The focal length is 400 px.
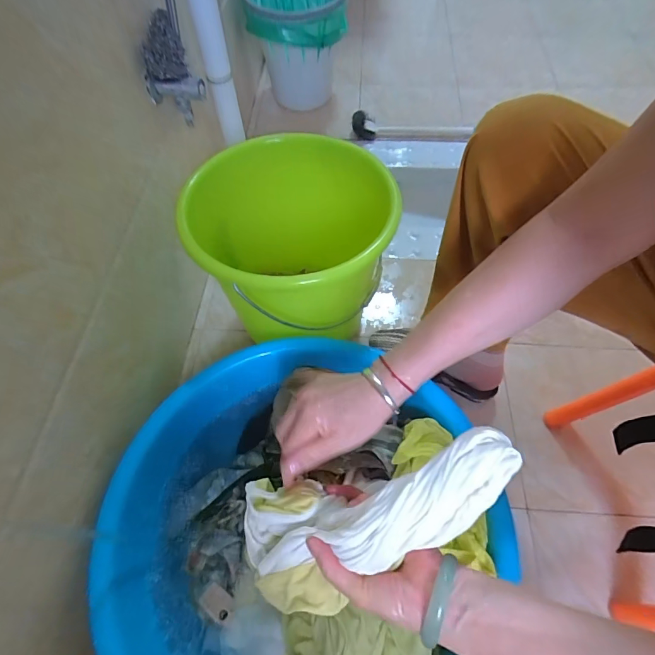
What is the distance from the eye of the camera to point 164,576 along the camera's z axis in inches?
20.67

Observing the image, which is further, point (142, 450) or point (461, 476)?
point (142, 450)

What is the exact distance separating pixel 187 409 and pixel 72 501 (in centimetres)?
17.1

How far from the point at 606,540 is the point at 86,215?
0.86 meters

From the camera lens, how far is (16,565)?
40.2 centimetres

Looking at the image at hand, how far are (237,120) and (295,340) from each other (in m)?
0.54

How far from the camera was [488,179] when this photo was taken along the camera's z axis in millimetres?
389

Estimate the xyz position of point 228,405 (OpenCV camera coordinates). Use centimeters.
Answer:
(-15.3, 12.1, 62.0)

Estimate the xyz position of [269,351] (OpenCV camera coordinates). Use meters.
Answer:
(-0.087, 0.035, 0.596)

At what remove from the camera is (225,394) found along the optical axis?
61.2 cm

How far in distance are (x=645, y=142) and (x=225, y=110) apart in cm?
77.3

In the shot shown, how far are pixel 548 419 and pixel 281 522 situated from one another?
1.739 feet

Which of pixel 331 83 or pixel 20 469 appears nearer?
pixel 20 469

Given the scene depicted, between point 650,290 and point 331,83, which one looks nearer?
point 650,290

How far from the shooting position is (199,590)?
511mm

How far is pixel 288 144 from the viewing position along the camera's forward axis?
61.1cm

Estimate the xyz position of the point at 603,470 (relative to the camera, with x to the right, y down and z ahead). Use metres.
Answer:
(0.466, 0.241, 0.672)

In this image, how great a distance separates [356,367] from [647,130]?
0.44 m

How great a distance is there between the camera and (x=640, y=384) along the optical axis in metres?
0.56

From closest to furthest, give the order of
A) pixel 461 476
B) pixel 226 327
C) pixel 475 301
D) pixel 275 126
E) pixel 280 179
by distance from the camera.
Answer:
pixel 461 476
pixel 475 301
pixel 280 179
pixel 226 327
pixel 275 126

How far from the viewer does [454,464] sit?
0.32 metres

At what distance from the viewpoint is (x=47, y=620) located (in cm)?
44.3

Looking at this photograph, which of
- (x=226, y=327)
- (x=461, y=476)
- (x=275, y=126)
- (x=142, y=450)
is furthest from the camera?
(x=275, y=126)
